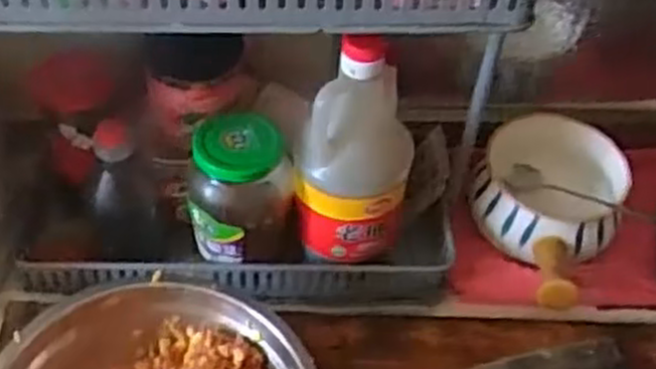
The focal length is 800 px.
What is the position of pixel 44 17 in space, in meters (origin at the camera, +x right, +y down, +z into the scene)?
(-0.154, -0.091, 0.432)

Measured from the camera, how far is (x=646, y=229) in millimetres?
570

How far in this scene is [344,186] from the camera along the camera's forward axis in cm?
57.8

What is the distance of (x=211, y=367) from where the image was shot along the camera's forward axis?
1.695ft

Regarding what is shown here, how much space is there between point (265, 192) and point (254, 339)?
0.109 metres

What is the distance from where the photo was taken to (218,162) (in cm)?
56.1

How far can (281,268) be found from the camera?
2.068 feet

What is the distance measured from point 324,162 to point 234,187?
67 millimetres

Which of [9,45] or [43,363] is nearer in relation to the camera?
[43,363]

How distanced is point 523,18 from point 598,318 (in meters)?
0.228

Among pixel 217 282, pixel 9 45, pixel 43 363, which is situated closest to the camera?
pixel 43 363

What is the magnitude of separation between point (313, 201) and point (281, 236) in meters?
0.042

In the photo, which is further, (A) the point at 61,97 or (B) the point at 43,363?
(A) the point at 61,97

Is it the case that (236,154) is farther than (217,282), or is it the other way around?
(217,282)

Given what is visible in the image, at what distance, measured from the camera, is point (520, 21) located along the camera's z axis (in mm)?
450

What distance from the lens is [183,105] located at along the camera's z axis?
58.6cm

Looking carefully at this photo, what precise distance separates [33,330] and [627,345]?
1.293 feet

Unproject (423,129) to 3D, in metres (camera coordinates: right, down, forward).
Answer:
(0.084, -0.049, 0.715)

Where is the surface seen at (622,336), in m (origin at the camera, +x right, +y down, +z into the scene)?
(0.199, 0.103, 0.555)

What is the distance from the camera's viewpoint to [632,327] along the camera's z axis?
1.820 feet

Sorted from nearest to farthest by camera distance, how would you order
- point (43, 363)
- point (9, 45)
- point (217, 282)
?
1. point (43, 363)
2. point (9, 45)
3. point (217, 282)

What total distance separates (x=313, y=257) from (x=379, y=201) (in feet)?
0.266

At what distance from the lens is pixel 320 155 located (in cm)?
56.6
